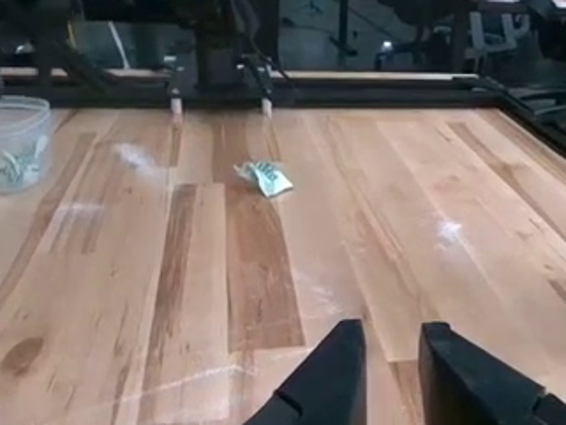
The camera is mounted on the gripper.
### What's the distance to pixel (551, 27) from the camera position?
Its depth is about 2.432 m.

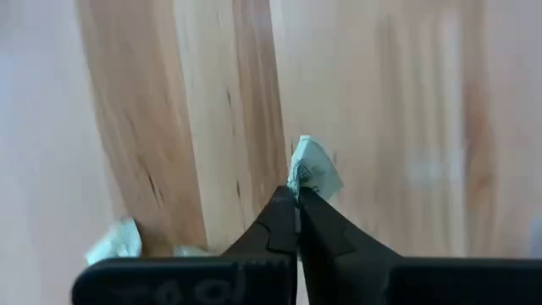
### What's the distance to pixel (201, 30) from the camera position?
Its depth is about 0.138 m.

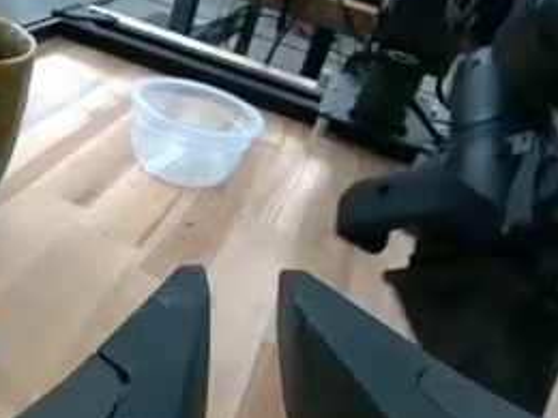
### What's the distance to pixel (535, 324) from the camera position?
Its depth is about 0.312 m.

